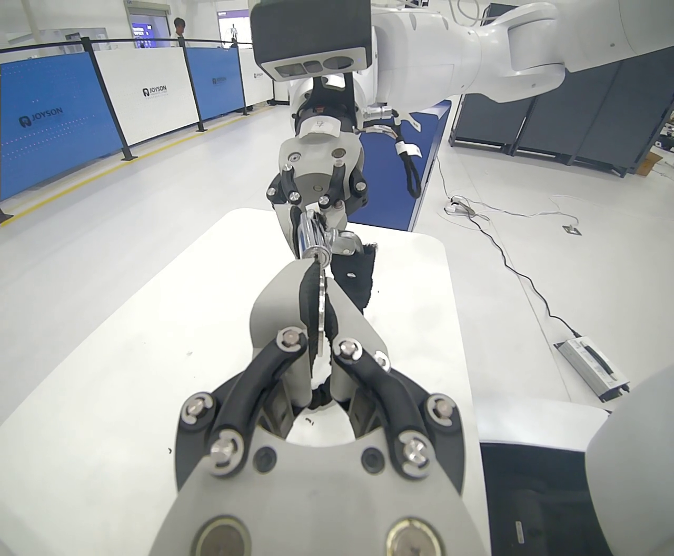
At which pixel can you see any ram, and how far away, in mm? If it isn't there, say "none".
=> none
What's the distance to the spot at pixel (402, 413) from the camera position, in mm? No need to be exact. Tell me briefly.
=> Close to 68 mm.
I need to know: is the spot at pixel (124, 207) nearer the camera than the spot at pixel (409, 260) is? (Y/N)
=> N
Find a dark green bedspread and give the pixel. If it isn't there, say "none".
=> none
